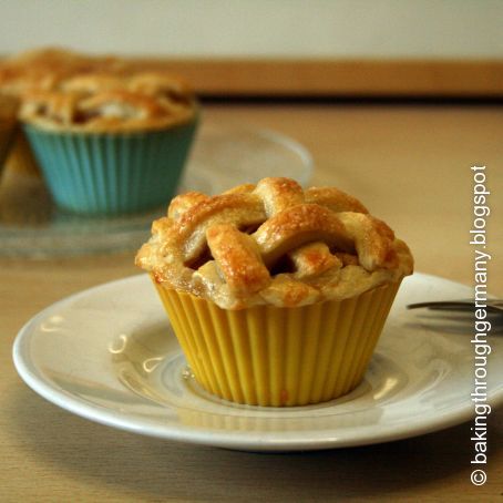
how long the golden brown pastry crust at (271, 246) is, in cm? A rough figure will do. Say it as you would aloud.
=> seven centimetres
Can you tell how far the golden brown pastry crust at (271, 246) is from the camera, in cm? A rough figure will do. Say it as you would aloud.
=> forty-two centimetres
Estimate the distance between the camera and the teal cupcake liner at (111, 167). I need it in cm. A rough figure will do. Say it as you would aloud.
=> sixty-seven centimetres
